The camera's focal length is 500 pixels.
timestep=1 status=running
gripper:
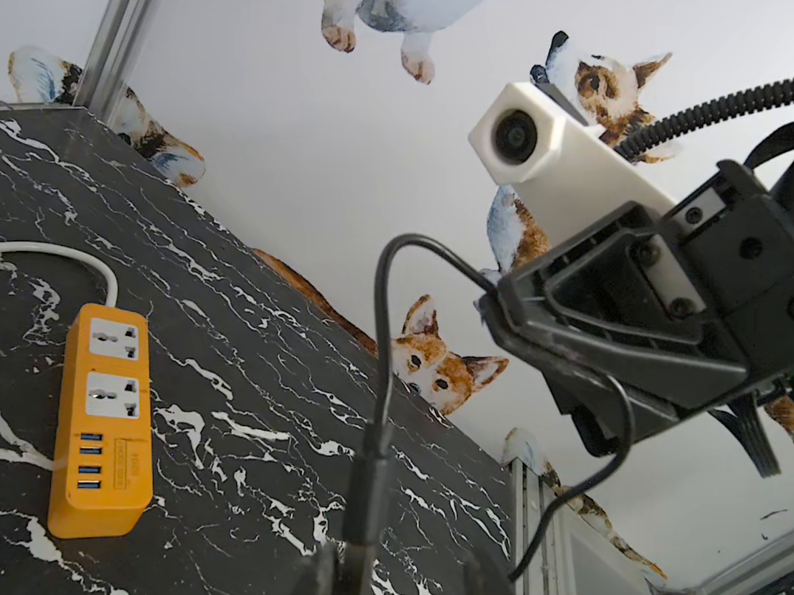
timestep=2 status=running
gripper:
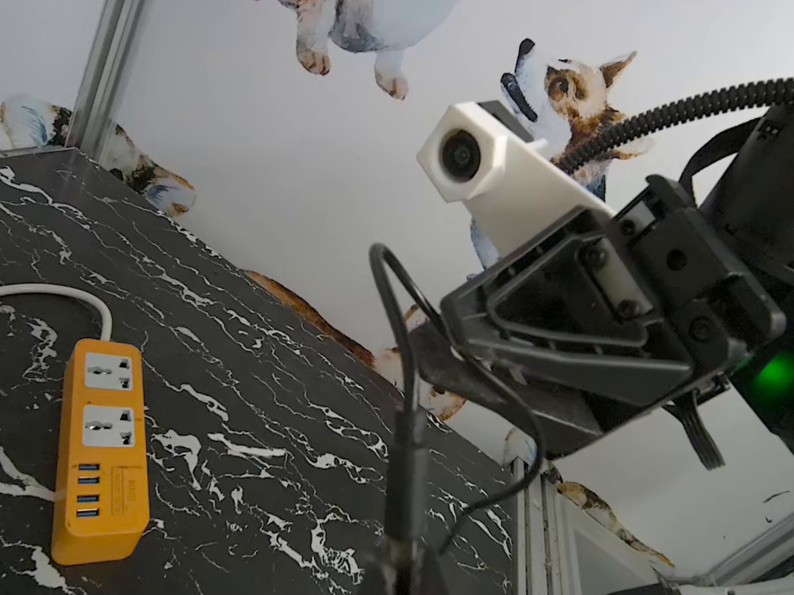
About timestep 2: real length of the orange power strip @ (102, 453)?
Roughly 15.9 cm.
